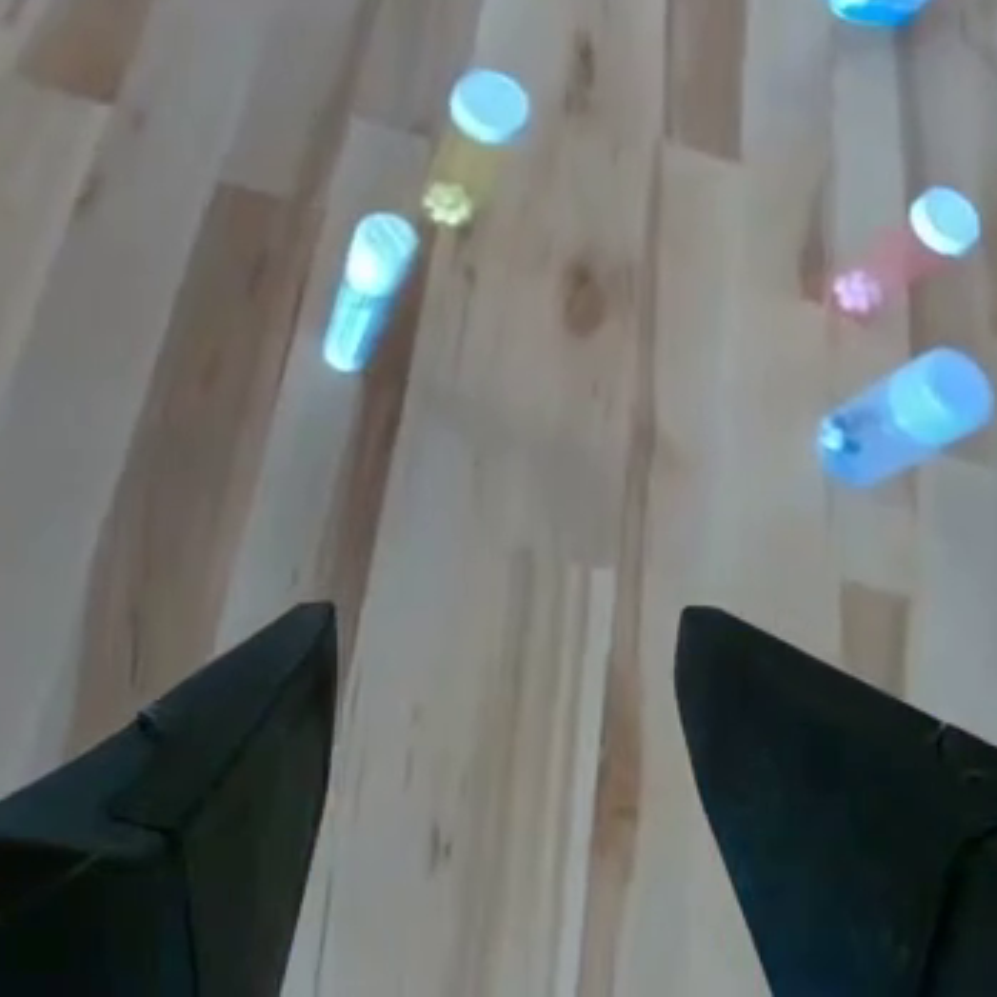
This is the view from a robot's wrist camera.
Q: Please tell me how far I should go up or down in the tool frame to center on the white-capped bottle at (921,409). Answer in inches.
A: 1.2 inches down
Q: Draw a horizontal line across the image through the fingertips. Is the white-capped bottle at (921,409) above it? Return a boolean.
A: True
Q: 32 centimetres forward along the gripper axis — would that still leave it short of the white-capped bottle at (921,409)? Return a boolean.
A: False
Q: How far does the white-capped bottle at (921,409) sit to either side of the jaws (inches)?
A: 6.3 inches to the right
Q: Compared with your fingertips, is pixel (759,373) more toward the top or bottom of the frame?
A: Top
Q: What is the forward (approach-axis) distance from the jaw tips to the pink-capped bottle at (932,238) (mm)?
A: 270 millimetres
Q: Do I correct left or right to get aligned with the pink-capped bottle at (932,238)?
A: Right
